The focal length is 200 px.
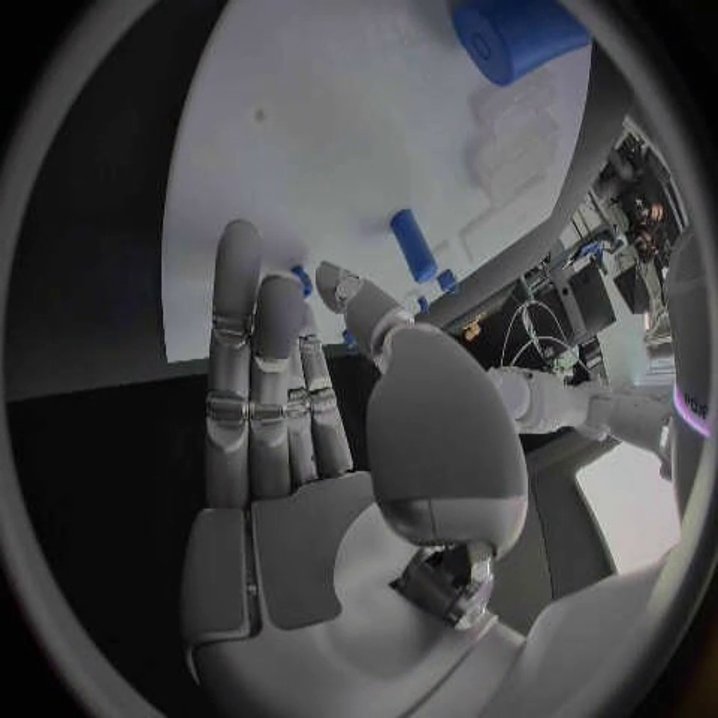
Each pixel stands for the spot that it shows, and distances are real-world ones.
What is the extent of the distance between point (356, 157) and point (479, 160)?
0.092 m

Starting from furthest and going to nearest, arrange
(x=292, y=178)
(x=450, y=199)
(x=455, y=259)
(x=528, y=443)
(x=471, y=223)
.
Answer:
(x=528, y=443) → (x=455, y=259) → (x=471, y=223) → (x=450, y=199) → (x=292, y=178)

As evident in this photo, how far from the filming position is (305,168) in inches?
3.03

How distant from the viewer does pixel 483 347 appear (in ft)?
8.577

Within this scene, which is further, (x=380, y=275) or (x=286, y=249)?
(x=380, y=275)

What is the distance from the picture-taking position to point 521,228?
207 mm

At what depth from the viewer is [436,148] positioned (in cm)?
8.7

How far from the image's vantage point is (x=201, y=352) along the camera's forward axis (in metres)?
0.163

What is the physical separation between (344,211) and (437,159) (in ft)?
0.210

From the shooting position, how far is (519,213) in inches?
6.63

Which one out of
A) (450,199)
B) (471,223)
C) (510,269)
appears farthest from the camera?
(510,269)

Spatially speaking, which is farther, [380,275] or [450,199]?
[380,275]

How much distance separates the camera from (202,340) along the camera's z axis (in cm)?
15.0

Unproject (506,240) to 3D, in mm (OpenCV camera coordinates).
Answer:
(225, -139, 227)

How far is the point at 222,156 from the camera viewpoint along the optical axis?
0.055 m

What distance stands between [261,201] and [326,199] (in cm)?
3.6

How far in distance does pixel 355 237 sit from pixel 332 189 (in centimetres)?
4.2

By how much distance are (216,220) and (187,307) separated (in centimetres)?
6.6

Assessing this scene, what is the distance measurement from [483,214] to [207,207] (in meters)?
0.223

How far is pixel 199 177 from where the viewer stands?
55mm

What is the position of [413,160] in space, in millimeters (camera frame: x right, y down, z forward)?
(34, -90, 91)

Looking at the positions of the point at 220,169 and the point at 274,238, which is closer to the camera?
the point at 220,169

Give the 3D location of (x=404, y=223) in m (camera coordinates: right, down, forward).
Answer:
(0.031, -0.066, 0.111)
